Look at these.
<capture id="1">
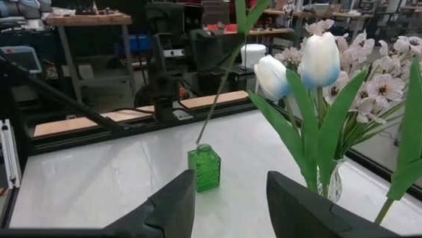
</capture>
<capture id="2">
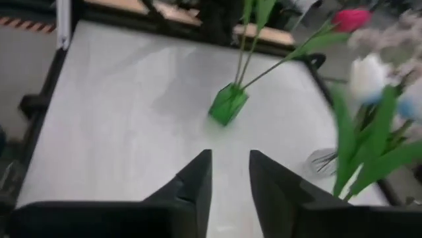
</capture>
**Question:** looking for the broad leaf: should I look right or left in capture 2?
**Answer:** right

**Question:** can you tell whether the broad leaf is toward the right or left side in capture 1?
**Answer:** right

